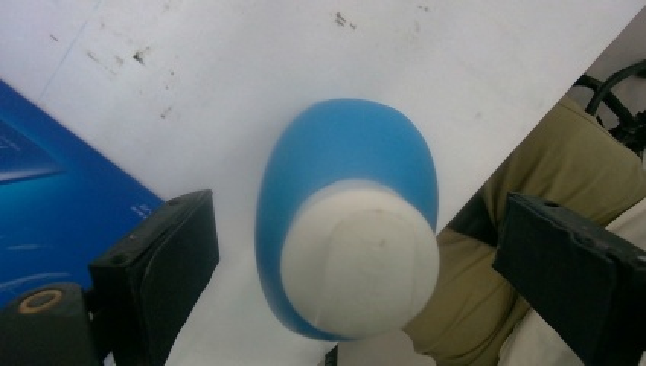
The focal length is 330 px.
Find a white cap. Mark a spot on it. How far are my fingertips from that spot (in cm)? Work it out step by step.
Where the fingertips would meet: at (351, 205), depth ≈ 11.4 cm
White cap: at (360, 261), depth ≈ 5.9 cm
Forward = object depth − fingertip depth = 5.9 − 11.4 = -5.5 cm
Right of the fingertips ≈ -0.3 cm
Down from the fingertips ≈ 0.7 cm
Distance = √(forward² + right² + down²) = √((-5.5)² + (-0.3)² + 0.7²) = 5.6 cm
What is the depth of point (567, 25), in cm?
23.7
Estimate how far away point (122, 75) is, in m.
0.23
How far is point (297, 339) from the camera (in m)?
0.28
